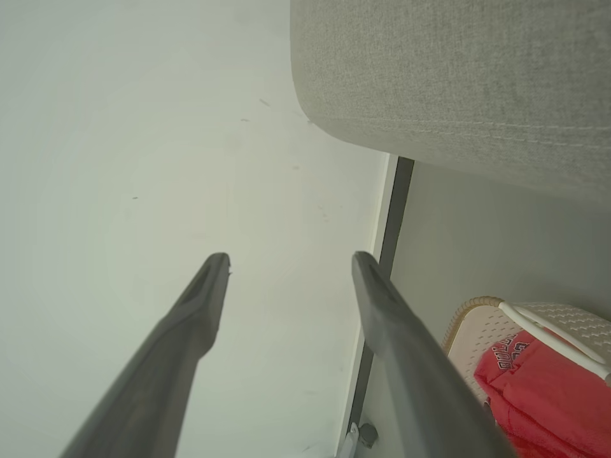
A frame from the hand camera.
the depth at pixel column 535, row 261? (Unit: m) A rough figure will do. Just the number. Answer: 0.45
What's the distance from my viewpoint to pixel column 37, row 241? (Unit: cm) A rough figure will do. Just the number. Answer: 57
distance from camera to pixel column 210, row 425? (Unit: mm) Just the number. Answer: 857
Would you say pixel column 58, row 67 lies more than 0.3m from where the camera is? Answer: yes
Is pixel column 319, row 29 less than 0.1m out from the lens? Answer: no
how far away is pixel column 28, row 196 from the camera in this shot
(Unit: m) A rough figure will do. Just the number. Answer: 0.54
